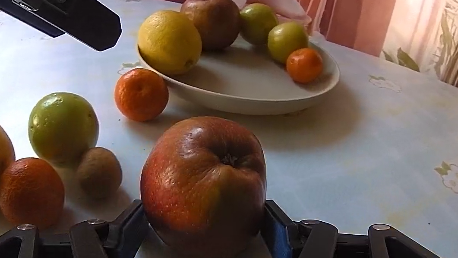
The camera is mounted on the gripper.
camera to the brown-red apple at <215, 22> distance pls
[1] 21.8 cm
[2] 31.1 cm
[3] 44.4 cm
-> [2]
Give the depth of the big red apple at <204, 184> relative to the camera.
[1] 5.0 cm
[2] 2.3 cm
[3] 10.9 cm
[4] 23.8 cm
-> [3]
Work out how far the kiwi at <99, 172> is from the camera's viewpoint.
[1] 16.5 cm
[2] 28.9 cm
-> [1]
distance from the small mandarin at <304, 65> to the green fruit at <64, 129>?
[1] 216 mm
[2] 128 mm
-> [1]
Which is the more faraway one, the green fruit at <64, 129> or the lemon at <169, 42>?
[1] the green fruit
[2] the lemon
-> [2]
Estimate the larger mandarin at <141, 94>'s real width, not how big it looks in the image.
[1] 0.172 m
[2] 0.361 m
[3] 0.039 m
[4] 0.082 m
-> [3]
